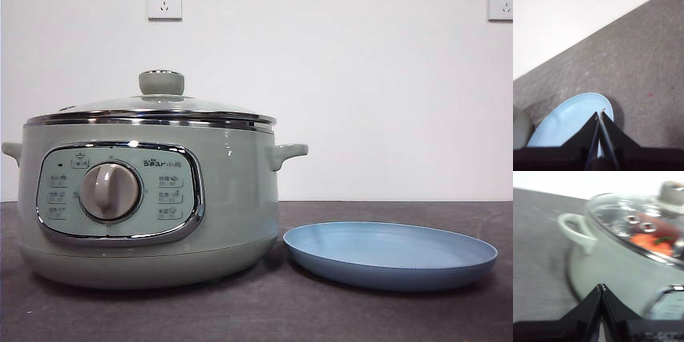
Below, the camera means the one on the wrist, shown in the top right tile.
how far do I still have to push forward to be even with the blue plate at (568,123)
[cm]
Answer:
I'd say 18.4 cm.
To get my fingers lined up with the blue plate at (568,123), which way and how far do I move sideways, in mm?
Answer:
It's 69 mm left.
